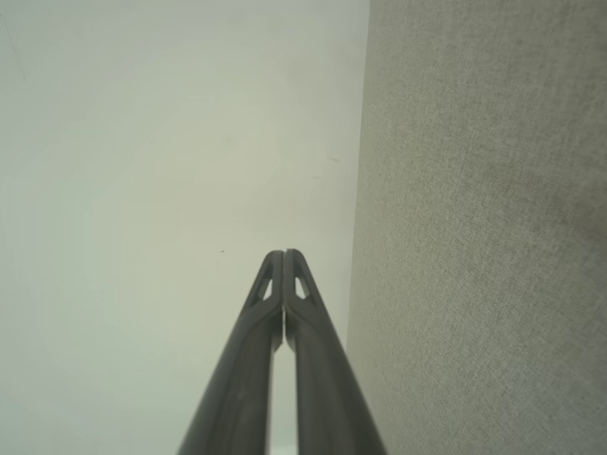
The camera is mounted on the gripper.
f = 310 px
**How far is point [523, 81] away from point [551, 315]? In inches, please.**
About 4.3 inches, straight-line.

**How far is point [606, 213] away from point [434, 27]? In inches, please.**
About 6.8 inches, straight-line.

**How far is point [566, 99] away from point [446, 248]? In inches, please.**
About 4.5 inches, straight-line.

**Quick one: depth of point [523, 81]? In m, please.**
Somewhere near 0.146 meters.

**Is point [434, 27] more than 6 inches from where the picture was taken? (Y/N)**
Y

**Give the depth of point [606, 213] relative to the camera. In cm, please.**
I'd estimate 11.4 centimeters.

